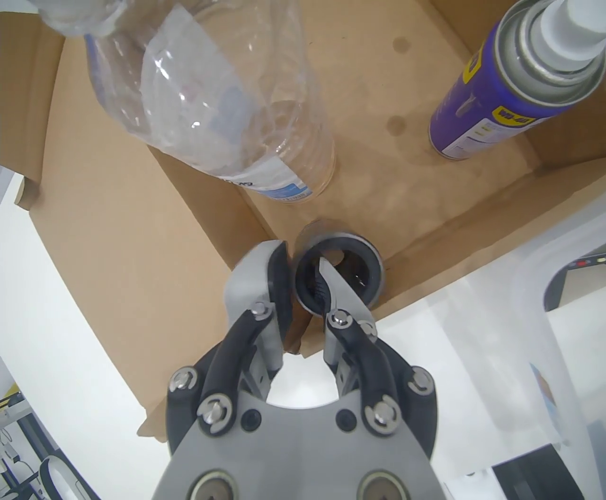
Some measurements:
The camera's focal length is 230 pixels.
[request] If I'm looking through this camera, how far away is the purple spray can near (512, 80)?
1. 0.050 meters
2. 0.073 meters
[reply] 2
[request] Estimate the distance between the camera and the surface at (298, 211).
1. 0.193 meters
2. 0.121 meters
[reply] 1
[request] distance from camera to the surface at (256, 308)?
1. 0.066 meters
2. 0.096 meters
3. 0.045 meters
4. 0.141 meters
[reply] 2
